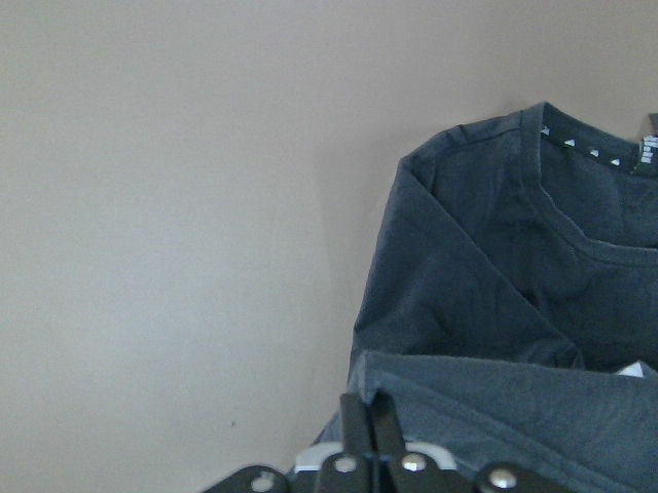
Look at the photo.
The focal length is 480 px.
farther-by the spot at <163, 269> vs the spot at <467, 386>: 174 mm
